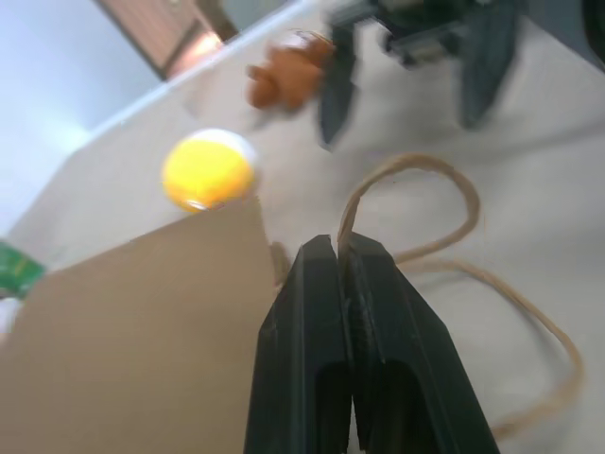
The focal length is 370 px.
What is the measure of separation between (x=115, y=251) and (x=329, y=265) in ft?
0.534

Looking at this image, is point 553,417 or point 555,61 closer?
point 553,417

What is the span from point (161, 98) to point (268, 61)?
39.1cm

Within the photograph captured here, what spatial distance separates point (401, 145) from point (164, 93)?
1.988ft

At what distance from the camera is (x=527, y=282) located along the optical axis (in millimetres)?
145

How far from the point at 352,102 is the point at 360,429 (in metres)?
0.173

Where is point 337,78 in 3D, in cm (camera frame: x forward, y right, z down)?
(20.2, 2.0, -8.0)

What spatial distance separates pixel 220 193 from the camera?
275mm

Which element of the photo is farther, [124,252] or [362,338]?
[124,252]

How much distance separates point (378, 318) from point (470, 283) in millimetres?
111

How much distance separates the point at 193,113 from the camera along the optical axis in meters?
0.520

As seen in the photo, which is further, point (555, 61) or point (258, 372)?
point (555, 61)

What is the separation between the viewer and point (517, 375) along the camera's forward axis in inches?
4.99

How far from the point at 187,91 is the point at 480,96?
0.566m

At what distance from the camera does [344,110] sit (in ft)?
0.660

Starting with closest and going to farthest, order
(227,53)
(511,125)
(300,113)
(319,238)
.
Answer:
(319,238)
(511,125)
(300,113)
(227,53)

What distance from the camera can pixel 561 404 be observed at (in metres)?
0.116

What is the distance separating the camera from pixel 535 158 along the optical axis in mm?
181

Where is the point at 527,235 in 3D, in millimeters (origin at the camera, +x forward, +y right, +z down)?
(157, 96, 4)

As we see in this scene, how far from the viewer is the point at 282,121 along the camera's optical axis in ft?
1.170

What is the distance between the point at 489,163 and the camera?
0.193 meters

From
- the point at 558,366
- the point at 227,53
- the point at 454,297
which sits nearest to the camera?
the point at 558,366

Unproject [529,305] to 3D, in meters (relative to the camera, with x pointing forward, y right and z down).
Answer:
(0.139, 0.085, 0.030)
